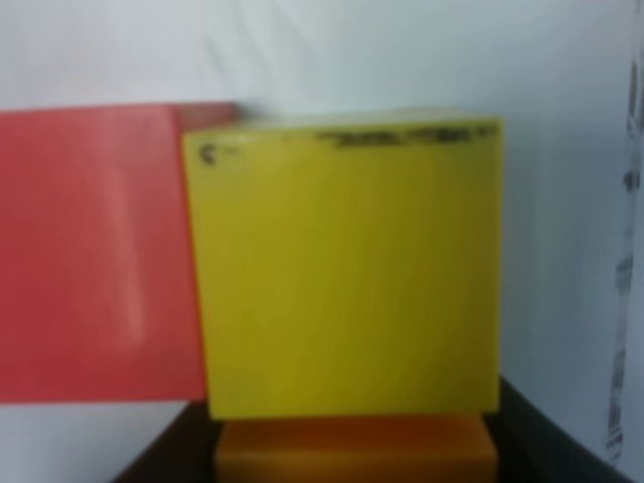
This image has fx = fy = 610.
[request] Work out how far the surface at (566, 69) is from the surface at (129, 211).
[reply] 7.6 cm.
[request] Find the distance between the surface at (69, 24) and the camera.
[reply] 10.6 cm.
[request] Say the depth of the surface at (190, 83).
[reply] 10.8 cm.
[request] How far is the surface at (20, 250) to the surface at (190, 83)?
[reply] 4.5 cm.
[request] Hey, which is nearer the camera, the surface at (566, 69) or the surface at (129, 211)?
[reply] The surface at (129, 211).
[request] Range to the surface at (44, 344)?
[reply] 8.1 cm.
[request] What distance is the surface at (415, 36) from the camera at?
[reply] 10.5 cm.
